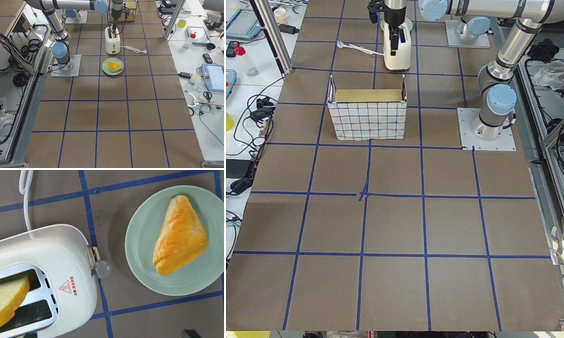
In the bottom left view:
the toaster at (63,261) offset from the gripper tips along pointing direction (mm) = 123
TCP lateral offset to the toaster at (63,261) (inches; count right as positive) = -1.7
